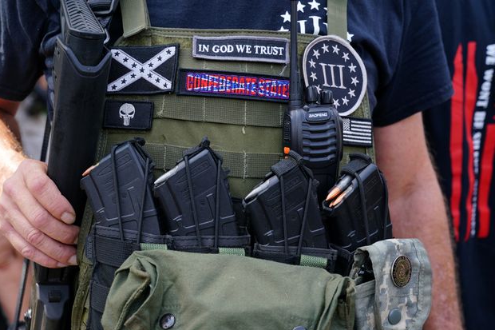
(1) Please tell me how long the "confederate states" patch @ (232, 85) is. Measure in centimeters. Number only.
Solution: 12.9
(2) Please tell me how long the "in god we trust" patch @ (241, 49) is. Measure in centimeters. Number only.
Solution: 11.2
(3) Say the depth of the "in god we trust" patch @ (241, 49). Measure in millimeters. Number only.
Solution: 1314
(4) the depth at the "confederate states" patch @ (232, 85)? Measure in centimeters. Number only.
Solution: 131.4
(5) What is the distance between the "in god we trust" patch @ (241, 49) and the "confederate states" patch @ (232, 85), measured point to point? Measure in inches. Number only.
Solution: 1.8
